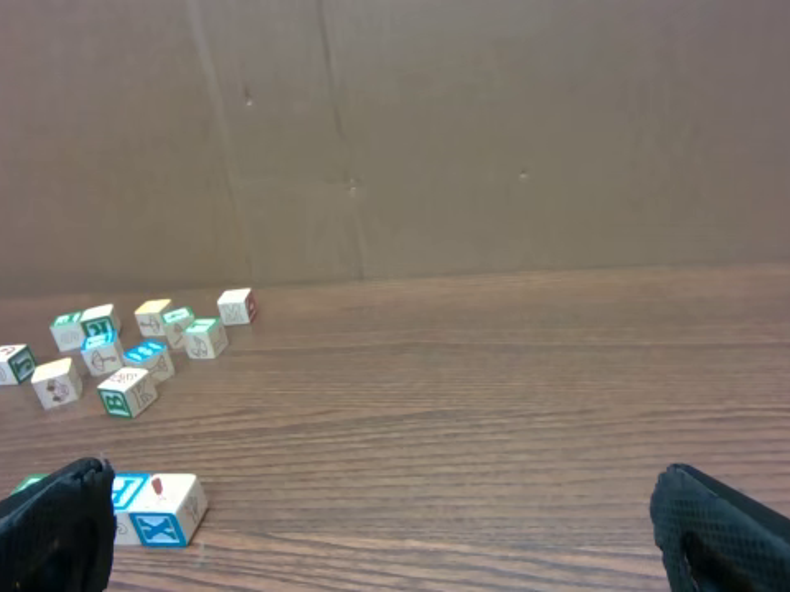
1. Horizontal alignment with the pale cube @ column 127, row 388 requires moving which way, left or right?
left
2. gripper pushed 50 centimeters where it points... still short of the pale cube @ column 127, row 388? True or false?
False
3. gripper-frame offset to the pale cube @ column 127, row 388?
Left 22.7 centimeters, down 18.3 centimeters, forward 29.5 centimeters
